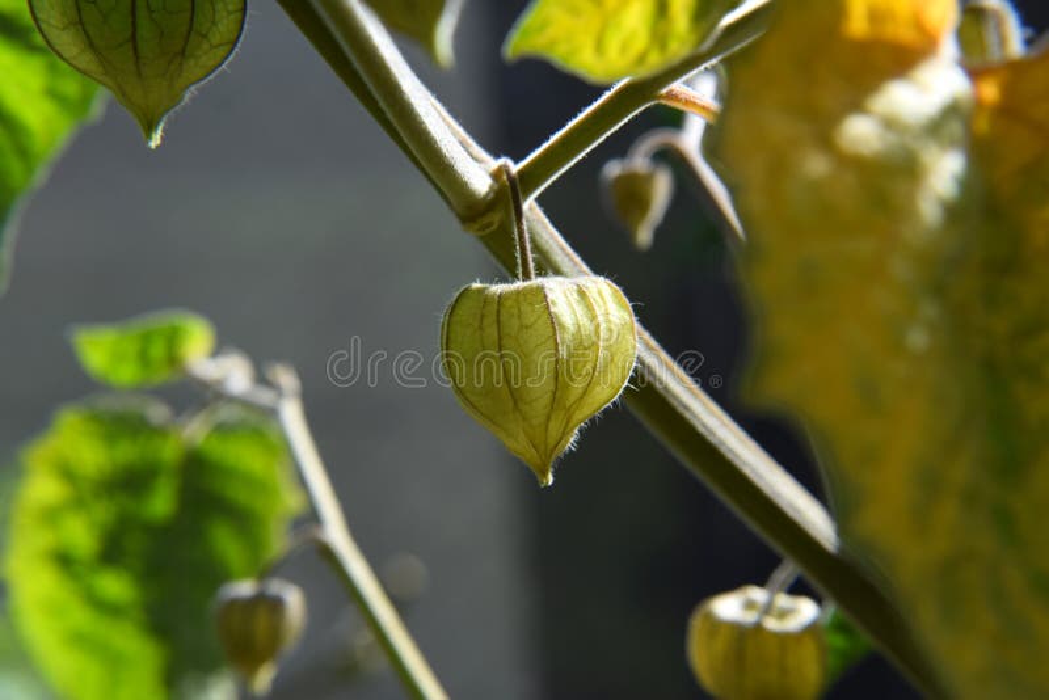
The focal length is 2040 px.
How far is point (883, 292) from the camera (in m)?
0.23
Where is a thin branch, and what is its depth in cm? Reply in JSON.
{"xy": [690, 102], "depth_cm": 34.3}
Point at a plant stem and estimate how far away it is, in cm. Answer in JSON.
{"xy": [518, 222], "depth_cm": 32.5}
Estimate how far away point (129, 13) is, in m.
0.35
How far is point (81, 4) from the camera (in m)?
0.35
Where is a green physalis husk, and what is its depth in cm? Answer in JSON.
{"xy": [538, 358], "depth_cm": 35.4}
